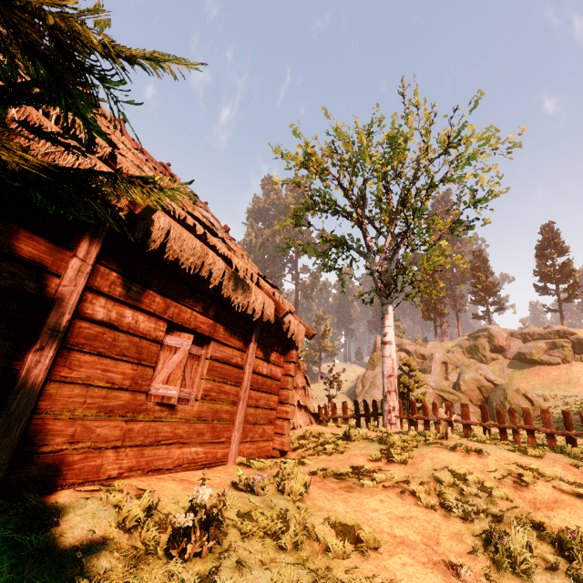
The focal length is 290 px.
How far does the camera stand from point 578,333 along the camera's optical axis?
3406 centimetres

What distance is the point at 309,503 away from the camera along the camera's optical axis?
4195 mm

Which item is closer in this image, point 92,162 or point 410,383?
point 92,162

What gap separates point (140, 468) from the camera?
413 cm

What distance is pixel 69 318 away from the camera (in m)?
3.33

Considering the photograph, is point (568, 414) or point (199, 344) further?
point (568, 414)

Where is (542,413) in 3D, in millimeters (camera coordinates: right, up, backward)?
(8300, -4022, -9641)

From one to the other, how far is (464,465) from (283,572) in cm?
447

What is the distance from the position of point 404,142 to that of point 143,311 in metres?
11.0

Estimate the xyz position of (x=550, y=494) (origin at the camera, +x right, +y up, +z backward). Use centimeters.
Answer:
(438, -343, -493)

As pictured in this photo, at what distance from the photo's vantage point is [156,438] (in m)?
4.39

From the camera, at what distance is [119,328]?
3.96 m

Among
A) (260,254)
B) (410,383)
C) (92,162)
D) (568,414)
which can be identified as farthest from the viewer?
(260,254)

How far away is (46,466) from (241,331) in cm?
385

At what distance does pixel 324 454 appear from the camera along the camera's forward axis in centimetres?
732

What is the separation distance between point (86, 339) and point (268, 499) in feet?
10.3

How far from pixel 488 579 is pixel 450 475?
2143 mm

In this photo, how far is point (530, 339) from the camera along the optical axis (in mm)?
35594

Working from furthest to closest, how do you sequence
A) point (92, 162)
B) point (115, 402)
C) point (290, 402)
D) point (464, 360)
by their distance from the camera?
1. point (464, 360)
2. point (290, 402)
3. point (115, 402)
4. point (92, 162)

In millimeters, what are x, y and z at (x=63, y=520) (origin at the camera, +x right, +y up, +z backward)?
(-2211, -2220, -2824)

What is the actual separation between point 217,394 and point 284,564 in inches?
123

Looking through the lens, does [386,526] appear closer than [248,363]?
Yes

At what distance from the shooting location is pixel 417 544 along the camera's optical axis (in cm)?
379
